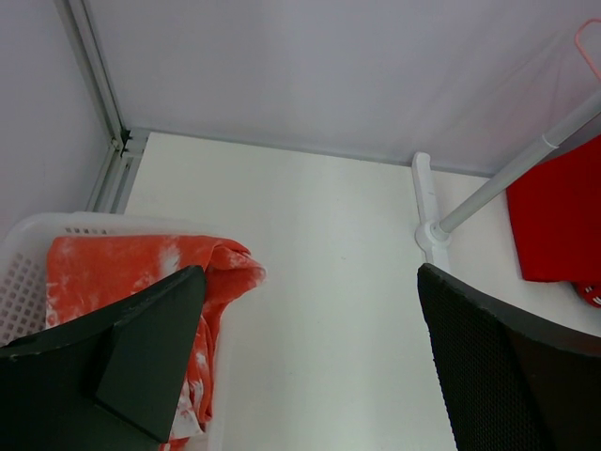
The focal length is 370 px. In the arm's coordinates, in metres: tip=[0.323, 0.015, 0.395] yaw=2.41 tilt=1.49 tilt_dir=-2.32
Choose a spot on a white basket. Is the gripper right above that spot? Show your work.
White basket: pixel (23, 249)
Spot straight below the gripper: (255, 413)
Gap right in the image ≈ -0.287 m
Gap up in the image ≈ 0.148 m
Image right, in the arm's axes = (cos(yaw), sin(yaw)) = (cos(2.41), sin(2.41)) = (-0.744, 0.668)
Image up, in the arm's axes = (-sin(yaw), cos(yaw)) = (-0.668, -0.744)
Move = gap right · image right + gap up · image up = -0.287 · (-0.744, 0.668) + 0.148 · (-0.668, -0.744) = (0.115, -0.302) m
Target = tip + move = (0.323, 0.015) + (0.115, -0.302) = (0.438, -0.287) m
Length of the move = √(0.115² + (-0.302)²) = 0.323 m
Lined up (within 0.02 m)? 0.323 ≥ 0.02, so no
